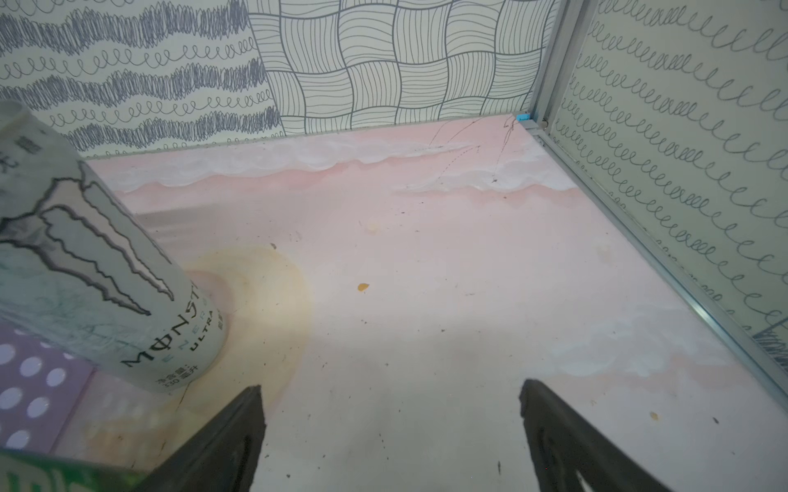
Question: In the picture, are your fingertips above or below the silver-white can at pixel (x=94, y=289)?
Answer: The fingertips appear below the silver-white can at pixel (x=94, y=289) in the picture.

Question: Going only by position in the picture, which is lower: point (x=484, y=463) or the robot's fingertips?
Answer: In the picture, point (x=484, y=463) appears lower than the robot's fingertips.

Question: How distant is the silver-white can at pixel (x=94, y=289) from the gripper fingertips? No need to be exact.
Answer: The silver-white can at pixel (x=94, y=289) is 0.13 metres away.

